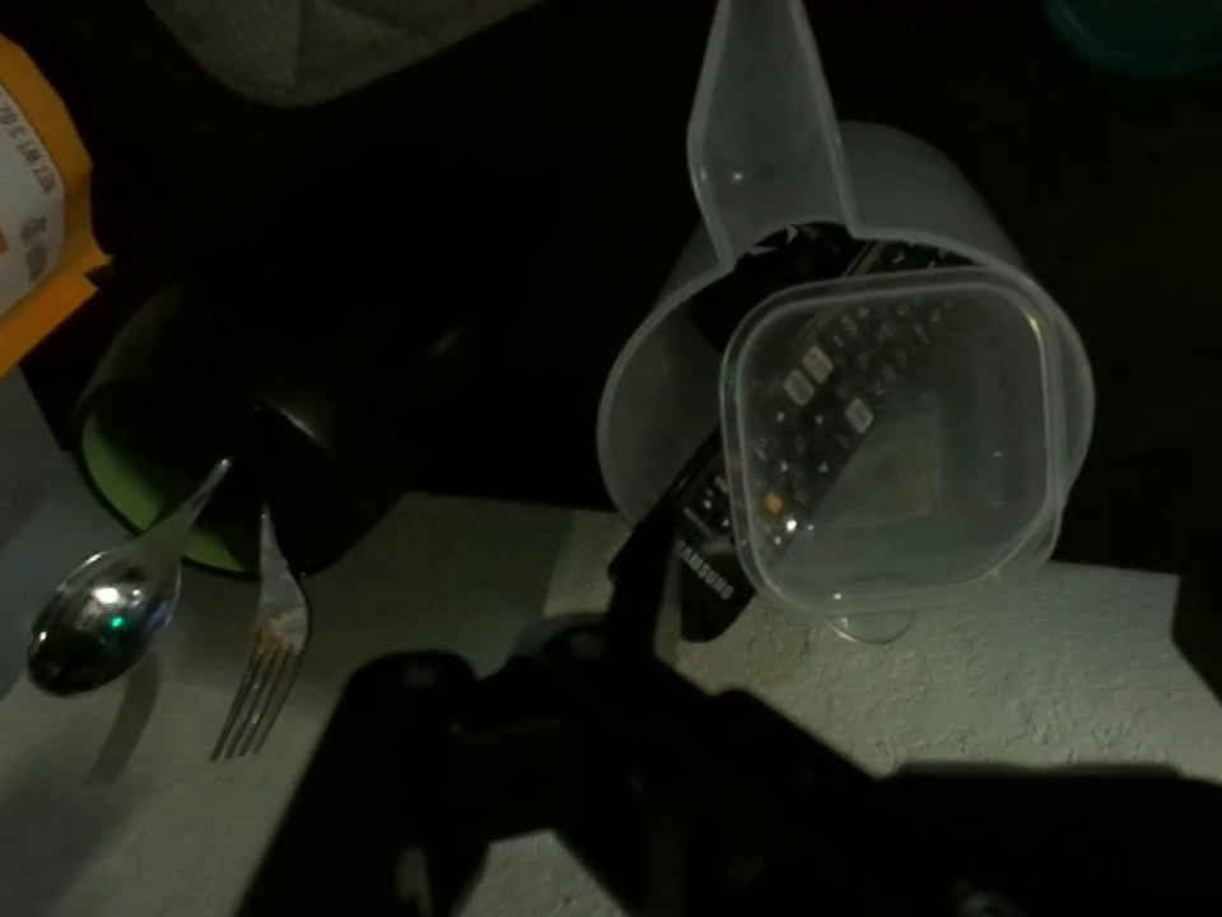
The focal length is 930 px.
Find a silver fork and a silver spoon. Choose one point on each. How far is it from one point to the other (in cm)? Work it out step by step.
Silver fork: at (281, 603), depth ≈ 31.5 cm
Silver spoon: at (101, 622), depth ≈ 28.6 cm
Gap in the image plane ≈ 4.1 cm
Depth gap = 31.5 - 28.6 = 2.9 cm
Straight-line distance = √(gap in the image plane² + depth gap²) = √(4.1² + 2.9²) = 5.0 cm
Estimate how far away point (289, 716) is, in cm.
34.5
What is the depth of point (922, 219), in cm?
21.9
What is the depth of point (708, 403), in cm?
27.6
